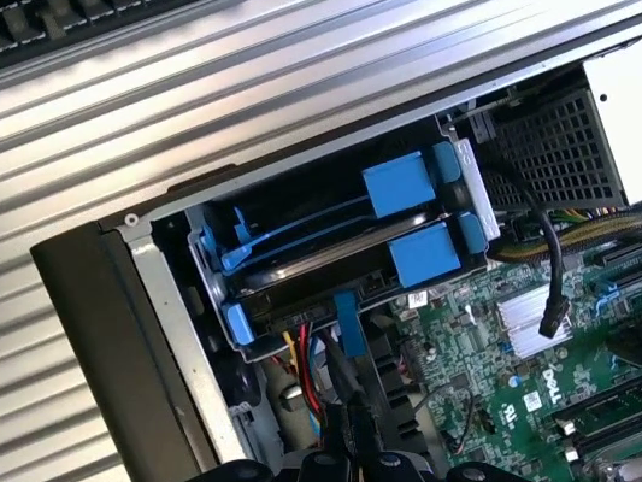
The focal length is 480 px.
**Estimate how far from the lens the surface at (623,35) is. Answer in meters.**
0.192 m

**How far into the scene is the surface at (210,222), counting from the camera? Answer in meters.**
0.232 m

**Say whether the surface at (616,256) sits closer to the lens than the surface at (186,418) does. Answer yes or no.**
no

